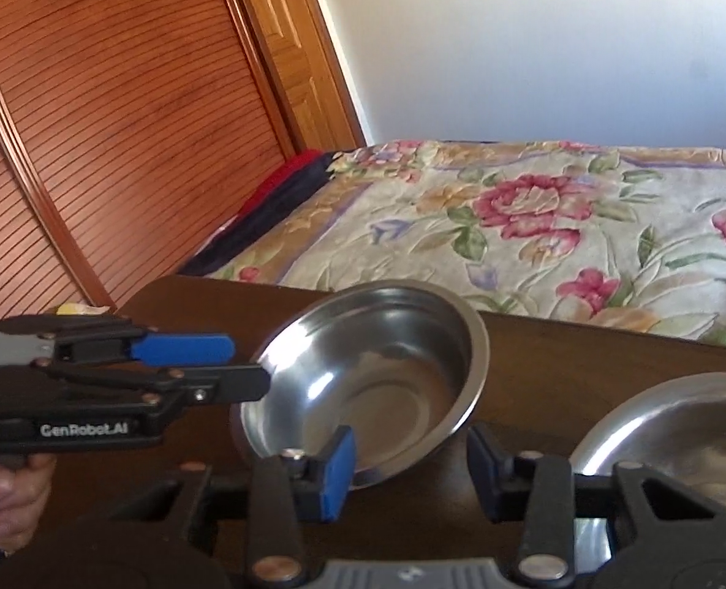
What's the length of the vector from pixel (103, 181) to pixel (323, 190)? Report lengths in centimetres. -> 55.4 cm.
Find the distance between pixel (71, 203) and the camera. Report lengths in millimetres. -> 780 mm.
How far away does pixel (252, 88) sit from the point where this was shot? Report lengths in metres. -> 1.089 m.
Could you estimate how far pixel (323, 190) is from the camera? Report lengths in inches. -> 44.9 in.
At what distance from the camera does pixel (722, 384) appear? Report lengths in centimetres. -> 12.2 cm.
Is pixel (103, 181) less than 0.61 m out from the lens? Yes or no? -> No.
